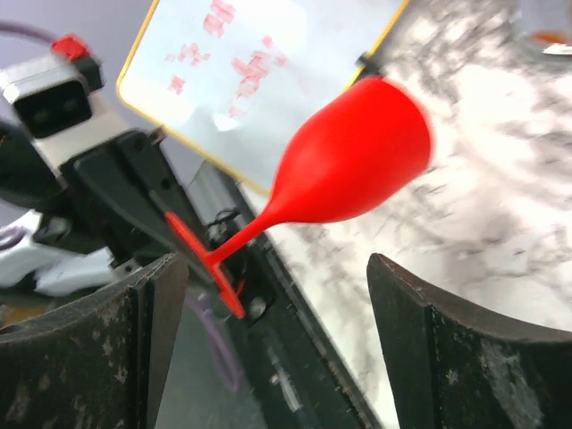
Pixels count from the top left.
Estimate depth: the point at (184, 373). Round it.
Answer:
61 cm.
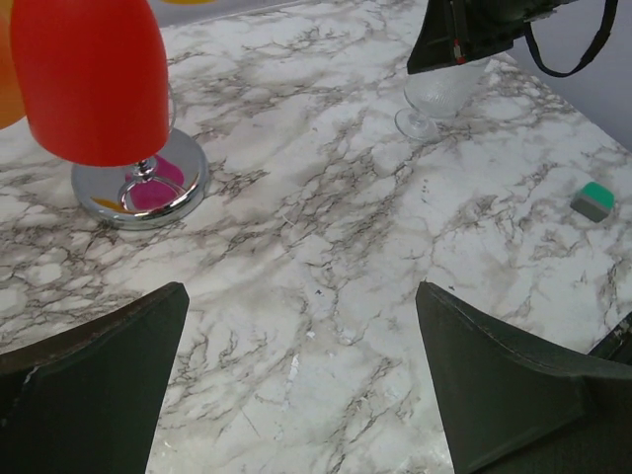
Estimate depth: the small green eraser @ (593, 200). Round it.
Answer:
52 cm.
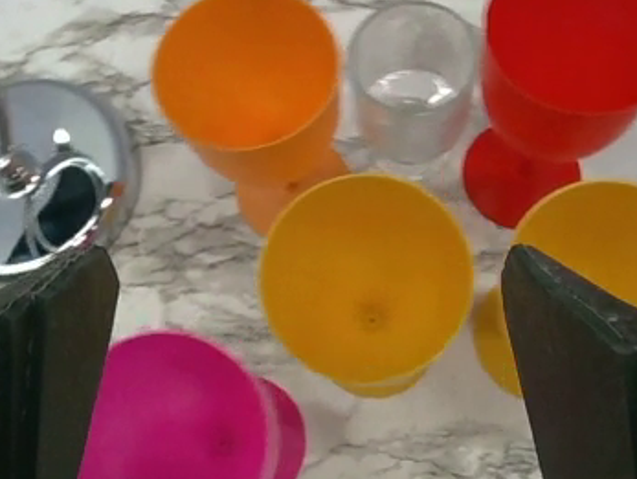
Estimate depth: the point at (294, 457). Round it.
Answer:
41 cm.
